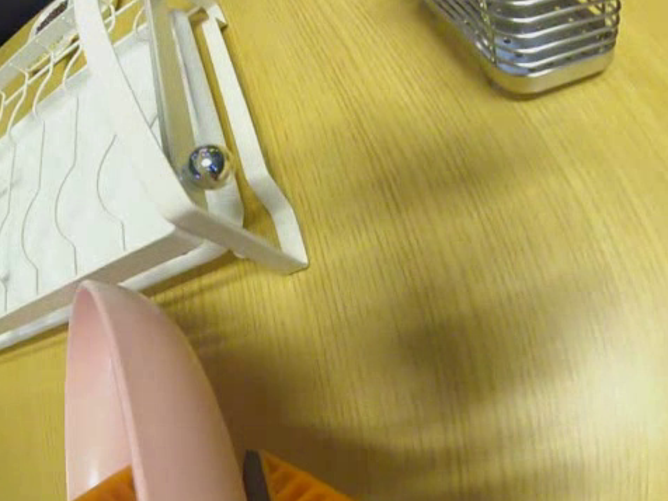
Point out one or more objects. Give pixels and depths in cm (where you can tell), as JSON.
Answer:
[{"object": "pink plate", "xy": [157, 455]}, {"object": "wooden table", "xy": [494, 315], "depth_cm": 17.3}, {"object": "white dish rack", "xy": [59, 188], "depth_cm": 29.9}]

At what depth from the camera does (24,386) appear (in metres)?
0.264

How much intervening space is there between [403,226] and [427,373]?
71mm

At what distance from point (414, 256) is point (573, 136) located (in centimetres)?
9.8

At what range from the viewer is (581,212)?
0.171m

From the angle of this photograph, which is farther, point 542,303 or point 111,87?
point 542,303

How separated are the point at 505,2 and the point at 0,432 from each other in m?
0.439

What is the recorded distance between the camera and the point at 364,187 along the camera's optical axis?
21.3 centimetres

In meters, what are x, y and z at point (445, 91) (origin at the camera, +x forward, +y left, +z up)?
(0.213, -0.059, 0.089)

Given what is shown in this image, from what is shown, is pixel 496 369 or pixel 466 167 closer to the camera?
pixel 496 369

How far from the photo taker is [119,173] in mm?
275

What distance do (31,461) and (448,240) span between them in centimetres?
31.3

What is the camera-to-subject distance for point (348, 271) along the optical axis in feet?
0.667

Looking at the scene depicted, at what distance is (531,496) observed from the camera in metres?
0.140

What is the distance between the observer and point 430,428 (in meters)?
0.167

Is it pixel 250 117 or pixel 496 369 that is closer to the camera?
pixel 496 369

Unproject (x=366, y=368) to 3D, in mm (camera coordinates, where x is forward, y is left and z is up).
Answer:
(186, -15, -55)

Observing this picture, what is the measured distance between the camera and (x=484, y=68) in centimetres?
19.9
